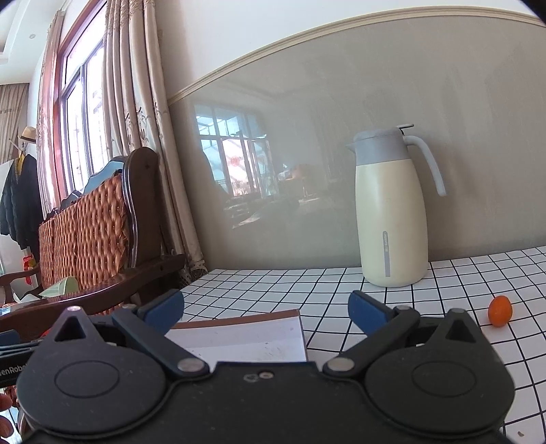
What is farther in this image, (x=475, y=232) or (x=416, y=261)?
(x=475, y=232)

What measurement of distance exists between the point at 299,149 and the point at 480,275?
460 millimetres

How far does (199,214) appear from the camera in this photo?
74.2cm

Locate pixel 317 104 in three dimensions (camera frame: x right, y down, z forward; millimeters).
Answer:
(111, -281, 507)

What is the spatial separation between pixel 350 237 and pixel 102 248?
2.353ft

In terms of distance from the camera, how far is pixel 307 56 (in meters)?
0.482

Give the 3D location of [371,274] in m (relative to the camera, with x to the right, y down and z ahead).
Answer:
(0.182, 0.074, 0.418)

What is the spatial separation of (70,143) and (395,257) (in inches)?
86.50

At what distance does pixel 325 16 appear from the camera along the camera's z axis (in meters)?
0.435

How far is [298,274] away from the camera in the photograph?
55.9 cm

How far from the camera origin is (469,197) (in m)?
0.397

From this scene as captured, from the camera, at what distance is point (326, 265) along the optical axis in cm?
58.7

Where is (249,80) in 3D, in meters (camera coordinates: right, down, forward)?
(-0.046, -0.383, 0.564)

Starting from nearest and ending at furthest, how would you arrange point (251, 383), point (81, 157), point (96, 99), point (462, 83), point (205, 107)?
point (251, 383) → point (462, 83) → point (205, 107) → point (96, 99) → point (81, 157)

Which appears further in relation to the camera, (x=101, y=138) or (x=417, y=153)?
(x=101, y=138)

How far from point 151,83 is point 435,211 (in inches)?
33.63

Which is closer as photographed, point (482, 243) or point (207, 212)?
point (482, 243)

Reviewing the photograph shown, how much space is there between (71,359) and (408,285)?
453 millimetres

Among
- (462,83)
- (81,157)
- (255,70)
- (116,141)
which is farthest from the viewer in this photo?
(81,157)

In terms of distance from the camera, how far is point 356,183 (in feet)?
1.377

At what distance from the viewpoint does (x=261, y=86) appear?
1.820ft

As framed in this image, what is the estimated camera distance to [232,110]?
608 millimetres

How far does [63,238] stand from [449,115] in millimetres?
1510
